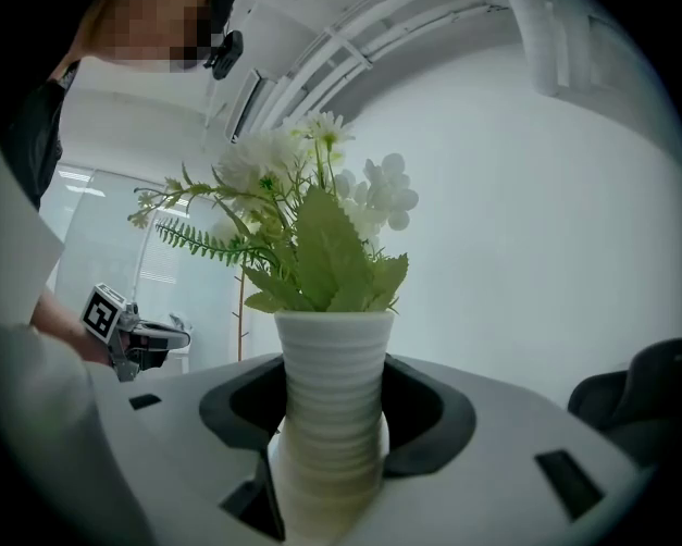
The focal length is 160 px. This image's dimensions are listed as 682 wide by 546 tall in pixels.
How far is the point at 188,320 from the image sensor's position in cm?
121.0

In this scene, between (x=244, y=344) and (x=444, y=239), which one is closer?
(x=444, y=239)

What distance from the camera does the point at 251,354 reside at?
1.568 m

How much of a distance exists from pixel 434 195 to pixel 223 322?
200.2 centimetres

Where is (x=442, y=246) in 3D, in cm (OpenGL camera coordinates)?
(33.0, 8.6, -48.5)

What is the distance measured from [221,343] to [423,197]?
2.046 m

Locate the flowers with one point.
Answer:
(305,210)

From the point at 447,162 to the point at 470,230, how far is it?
29.9 cm

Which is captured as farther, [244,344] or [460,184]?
[244,344]

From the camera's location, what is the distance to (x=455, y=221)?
463 mm

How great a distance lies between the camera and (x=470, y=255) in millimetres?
416

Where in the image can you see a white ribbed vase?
(330, 417)

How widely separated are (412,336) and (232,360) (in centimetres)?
184.1

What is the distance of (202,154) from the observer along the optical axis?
4.268ft

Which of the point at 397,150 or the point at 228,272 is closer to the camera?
the point at 397,150

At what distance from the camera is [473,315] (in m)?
0.382

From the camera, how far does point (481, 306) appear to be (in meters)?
0.371

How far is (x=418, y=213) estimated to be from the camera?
56.5 centimetres

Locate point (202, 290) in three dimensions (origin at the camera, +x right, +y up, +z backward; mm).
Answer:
(-1375, -184, -1345)
